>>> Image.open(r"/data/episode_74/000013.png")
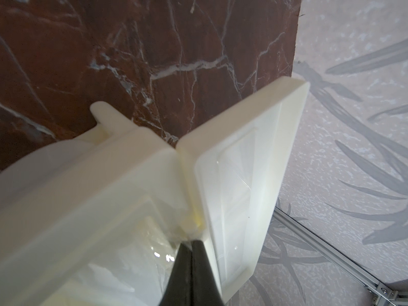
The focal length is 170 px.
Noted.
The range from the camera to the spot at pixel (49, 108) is 87 mm.
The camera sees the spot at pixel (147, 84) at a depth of 122 mm.
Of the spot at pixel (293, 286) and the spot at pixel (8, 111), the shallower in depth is the spot at pixel (8, 111).
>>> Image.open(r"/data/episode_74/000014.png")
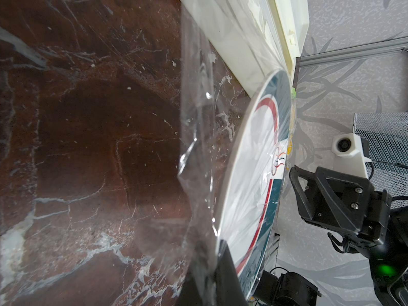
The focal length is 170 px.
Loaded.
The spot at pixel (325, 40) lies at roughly 649 mm from the camera.
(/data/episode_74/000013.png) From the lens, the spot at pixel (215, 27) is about 143 mm away.
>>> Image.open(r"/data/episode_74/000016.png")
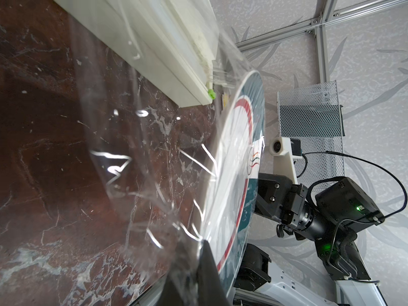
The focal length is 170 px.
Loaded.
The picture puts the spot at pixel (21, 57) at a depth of 139 mm.
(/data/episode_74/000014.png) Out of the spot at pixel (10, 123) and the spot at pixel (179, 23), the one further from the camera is the spot at pixel (179, 23).
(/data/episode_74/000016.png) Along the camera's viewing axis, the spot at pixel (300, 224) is 296 mm out.
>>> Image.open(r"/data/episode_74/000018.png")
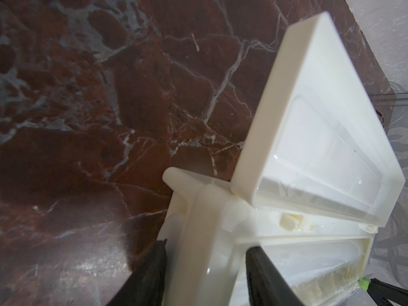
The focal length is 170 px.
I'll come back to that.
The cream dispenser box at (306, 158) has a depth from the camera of 119 mm.
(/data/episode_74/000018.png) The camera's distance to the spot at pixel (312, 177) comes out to 125 mm.
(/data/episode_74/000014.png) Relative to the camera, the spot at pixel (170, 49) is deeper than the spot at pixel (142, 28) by 28 mm.
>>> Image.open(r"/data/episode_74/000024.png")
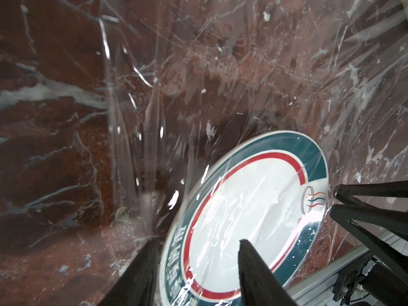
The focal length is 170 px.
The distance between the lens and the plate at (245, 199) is 147 mm.
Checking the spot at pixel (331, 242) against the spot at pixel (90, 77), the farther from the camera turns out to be the spot at pixel (331, 242).
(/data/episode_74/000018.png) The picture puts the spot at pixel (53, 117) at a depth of 93 mm.
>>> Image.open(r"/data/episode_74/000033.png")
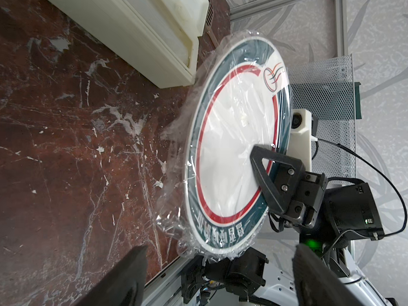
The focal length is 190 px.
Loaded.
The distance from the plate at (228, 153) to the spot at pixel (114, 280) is 120 mm.
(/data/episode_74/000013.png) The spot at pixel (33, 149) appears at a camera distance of 90 mm.
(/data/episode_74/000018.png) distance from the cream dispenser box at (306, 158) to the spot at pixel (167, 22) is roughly 131 mm
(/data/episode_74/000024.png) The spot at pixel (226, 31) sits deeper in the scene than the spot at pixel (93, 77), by 25 mm.
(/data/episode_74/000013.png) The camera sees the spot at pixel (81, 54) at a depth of 88 mm.
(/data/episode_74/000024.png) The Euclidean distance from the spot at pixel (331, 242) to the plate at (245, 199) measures 236 mm.
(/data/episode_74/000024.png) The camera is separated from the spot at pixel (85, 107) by 83 mm.
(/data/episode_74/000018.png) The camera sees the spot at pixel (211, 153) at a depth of 156 mm.
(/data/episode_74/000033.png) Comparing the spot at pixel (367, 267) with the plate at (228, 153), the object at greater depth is the spot at pixel (367, 267).
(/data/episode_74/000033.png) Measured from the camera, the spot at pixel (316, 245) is 292 mm away.
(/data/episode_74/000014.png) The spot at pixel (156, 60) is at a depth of 181 mm.
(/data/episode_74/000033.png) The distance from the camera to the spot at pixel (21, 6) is 208 mm.
